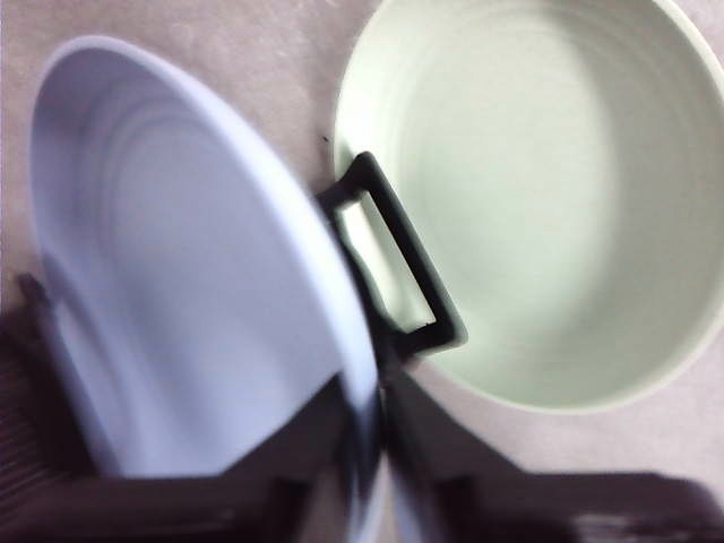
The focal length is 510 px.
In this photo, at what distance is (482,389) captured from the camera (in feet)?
0.851

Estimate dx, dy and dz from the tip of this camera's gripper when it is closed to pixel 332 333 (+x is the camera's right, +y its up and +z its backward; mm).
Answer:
(-11, 14, -4)

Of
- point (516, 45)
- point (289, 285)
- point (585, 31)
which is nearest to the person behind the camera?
point (289, 285)

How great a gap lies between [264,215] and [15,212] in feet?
0.687

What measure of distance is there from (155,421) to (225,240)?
0.097 meters

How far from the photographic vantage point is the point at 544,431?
0.324 m

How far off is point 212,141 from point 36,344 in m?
0.163

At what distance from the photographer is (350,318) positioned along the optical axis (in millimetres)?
120

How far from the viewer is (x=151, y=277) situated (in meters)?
0.185

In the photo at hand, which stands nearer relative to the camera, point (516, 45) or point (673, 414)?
point (516, 45)

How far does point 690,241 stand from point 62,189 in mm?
230

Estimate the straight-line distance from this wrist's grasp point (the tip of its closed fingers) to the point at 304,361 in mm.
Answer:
32

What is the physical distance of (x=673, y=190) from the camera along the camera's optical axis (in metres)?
0.181

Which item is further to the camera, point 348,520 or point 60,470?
point 60,470

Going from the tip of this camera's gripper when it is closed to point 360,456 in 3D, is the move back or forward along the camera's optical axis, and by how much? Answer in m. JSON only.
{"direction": "back", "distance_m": 0.018}

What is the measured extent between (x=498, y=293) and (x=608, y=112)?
9.5cm

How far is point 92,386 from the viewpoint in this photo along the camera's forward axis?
0.721 feet

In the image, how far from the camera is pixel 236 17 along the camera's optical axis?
34.4cm

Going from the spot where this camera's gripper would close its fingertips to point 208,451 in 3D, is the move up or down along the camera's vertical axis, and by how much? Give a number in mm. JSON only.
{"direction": "down", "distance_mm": 35}

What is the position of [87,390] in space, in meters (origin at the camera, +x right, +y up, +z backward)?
(-0.120, -0.051, -0.220)

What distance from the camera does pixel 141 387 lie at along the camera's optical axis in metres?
0.210

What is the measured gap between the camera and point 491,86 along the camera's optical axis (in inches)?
8.97

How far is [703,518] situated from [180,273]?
15.8 cm

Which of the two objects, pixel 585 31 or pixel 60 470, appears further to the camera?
pixel 60 470

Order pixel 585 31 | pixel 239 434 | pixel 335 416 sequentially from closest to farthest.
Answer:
1. pixel 335 416
2. pixel 239 434
3. pixel 585 31

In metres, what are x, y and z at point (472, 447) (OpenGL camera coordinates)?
(0.017, -0.029, -0.086)

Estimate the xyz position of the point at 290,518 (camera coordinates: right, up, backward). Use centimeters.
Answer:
(-0.9, -2.9, -6.0)
